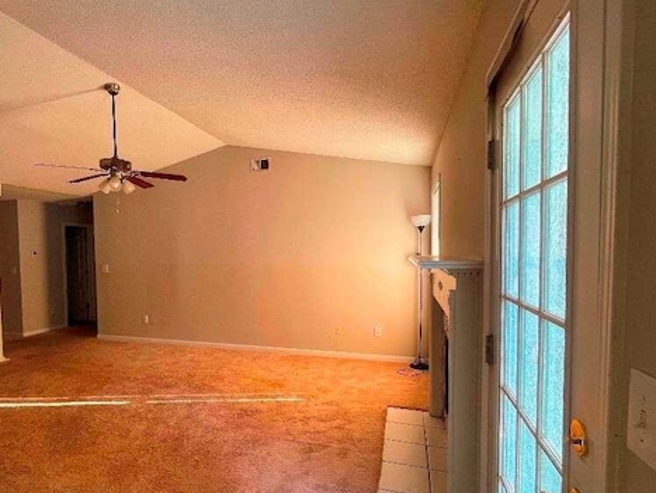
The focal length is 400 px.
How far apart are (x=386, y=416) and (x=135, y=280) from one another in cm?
445

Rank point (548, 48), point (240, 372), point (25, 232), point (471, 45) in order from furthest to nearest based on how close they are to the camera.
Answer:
point (25, 232) → point (240, 372) → point (471, 45) → point (548, 48)

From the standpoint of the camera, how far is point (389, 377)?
15.1 ft

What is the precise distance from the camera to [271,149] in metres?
5.50

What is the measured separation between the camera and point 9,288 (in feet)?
20.4

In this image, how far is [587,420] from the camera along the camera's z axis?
0.77 metres

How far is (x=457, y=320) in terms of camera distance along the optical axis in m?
1.88

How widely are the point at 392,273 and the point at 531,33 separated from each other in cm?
426

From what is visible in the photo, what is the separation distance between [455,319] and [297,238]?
12.5 ft

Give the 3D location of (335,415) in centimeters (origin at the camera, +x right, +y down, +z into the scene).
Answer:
(4, 148, 346)

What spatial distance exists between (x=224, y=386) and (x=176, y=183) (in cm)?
321

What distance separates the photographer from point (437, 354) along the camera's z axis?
3.40 meters

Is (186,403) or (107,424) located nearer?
(107,424)

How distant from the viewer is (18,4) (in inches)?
81.1

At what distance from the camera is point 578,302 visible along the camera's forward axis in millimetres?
821

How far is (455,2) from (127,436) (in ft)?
11.1

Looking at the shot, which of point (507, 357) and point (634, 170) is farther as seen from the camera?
point (507, 357)

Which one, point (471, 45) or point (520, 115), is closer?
point (520, 115)

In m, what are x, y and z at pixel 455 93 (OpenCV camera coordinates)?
(0.77, -0.95, 2.66)

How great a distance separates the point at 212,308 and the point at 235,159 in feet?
7.19

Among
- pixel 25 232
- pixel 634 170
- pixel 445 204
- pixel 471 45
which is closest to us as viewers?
pixel 634 170

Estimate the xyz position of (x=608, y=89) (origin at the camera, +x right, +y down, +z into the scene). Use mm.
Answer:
(435, -245, 703)

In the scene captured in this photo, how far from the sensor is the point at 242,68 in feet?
8.93
